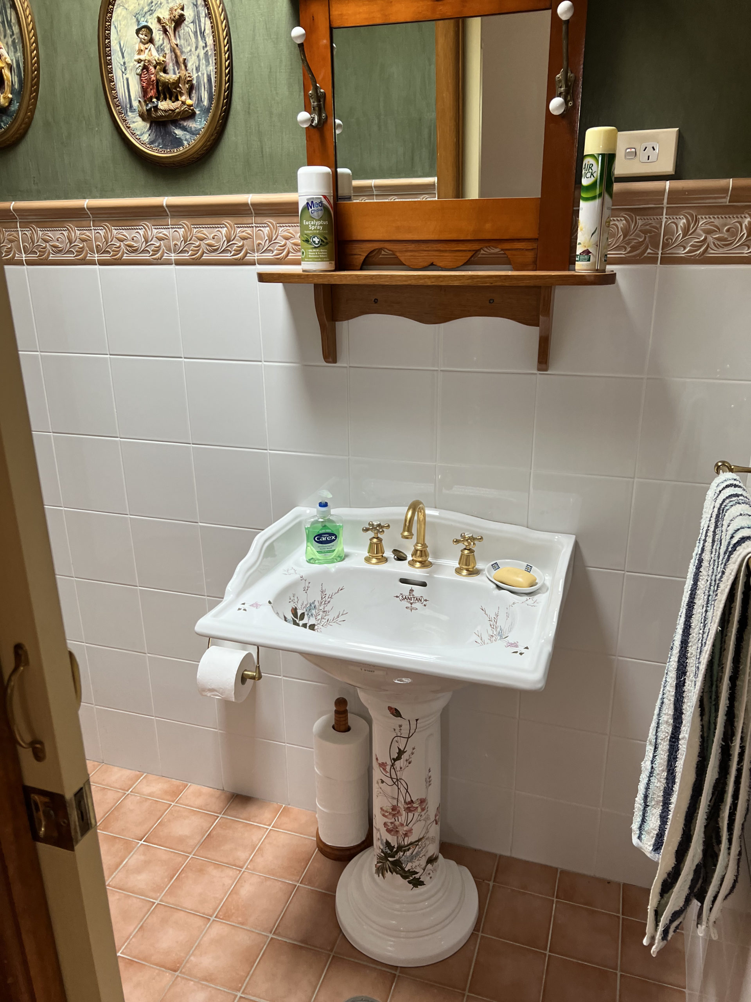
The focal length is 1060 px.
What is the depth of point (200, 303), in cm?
199.0
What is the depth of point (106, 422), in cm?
214.8
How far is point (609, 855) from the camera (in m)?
2.063
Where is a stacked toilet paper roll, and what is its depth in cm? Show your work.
Pixel: (342, 781)
Opposite edges: (342, 847), (344, 703)
Span in pixels = √((344 - 342)² + (847 - 703)²) = 144 px
Actual span ≈ 28.1 cm
Distance from the camera = focal length × actual span / span in pixels = 1060 × 28.1 / 144 = 206.8 cm
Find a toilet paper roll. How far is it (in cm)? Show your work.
Pixel: (225, 673)
Opposite edges: (199, 691), (254, 652)
Span in pixels = √((254 - 199)² + (691 - 652)²) = 67 px
Actual span ≈ 12.8 cm
Distance from the camera = focal length × actual span / span in pixels = 1060 × 12.8 / 67 = 202.5 cm
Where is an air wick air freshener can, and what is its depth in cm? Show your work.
Pixel: (596, 199)
Opposite edges: (590, 271), (602, 126)
Span in pixels = √((602 - 590)² + (271 - 126)²) = 145 px
Actual span ≈ 22.1 cm
Distance from the camera = focal length × actual span / span in pixels = 1060 × 22.1 / 145 = 161.6 cm
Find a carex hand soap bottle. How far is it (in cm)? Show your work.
Pixel: (324, 535)
Opposite edges: (324, 491), (324, 562)
Span in pixels = 562 - 491 = 71 px
Actual span ≈ 12.9 cm
Distance from the camera = focal length × actual span / span in pixels = 1060 × 12.9 / 71 = 192.6 cm
